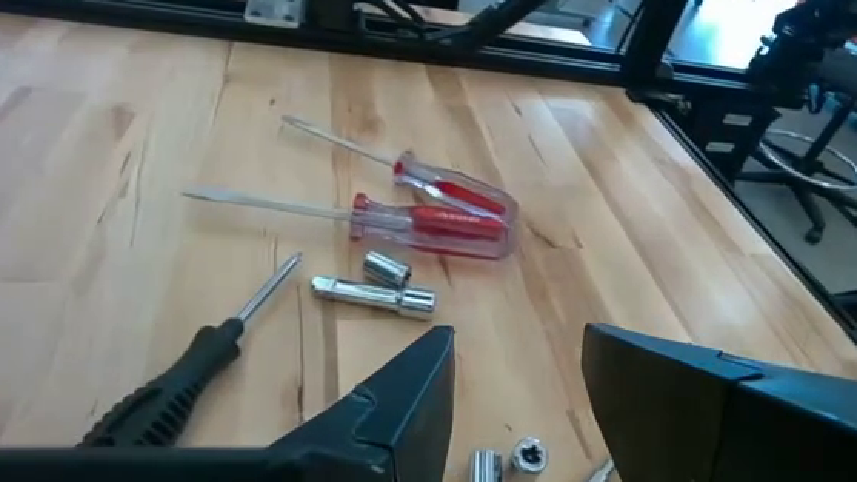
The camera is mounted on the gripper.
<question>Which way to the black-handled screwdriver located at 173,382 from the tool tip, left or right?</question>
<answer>left</answer>
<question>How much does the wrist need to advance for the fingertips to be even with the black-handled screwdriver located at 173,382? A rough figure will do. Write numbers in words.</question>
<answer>eighty-three millimetres</answer>
